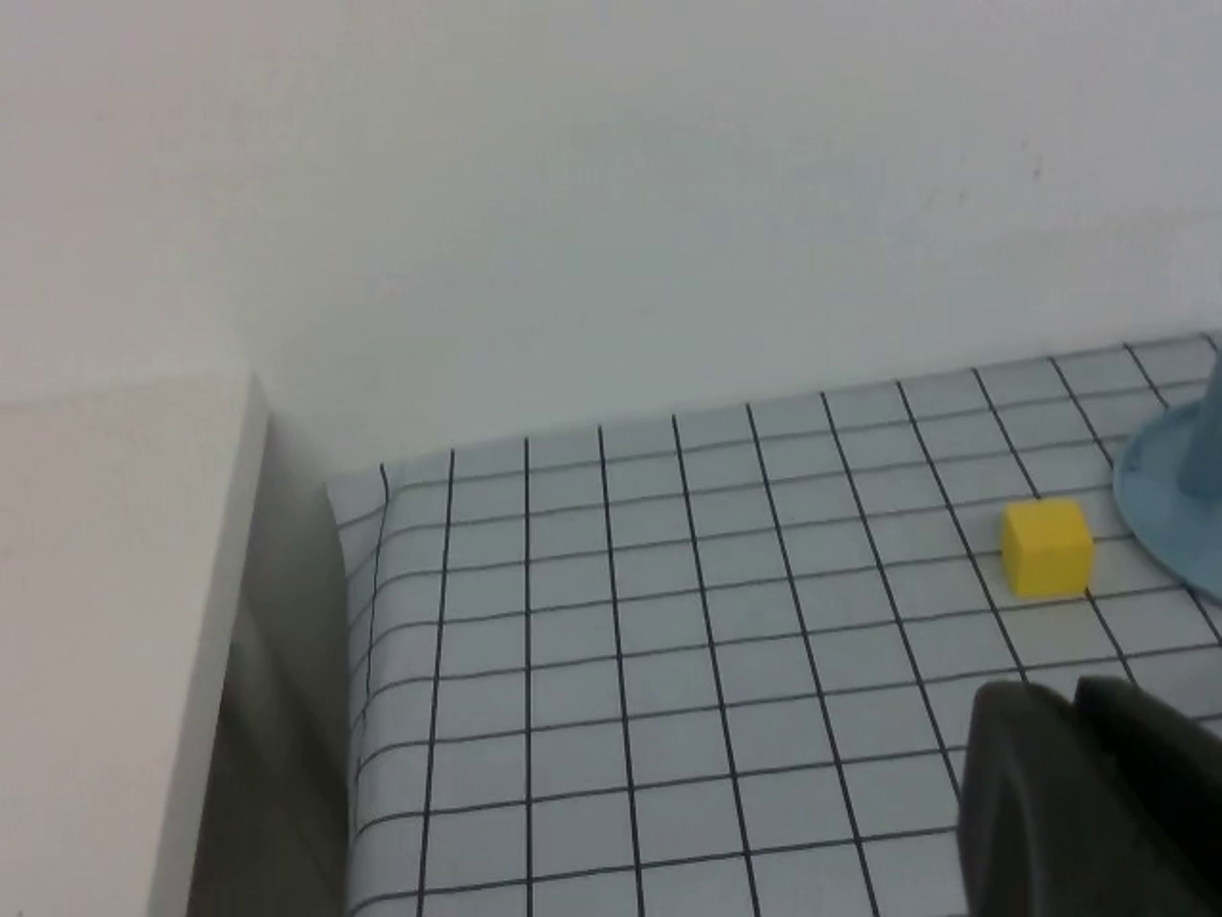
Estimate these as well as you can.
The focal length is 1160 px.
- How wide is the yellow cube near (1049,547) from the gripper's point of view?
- Probably around 46mm.
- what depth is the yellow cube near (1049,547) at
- Around 597mm.
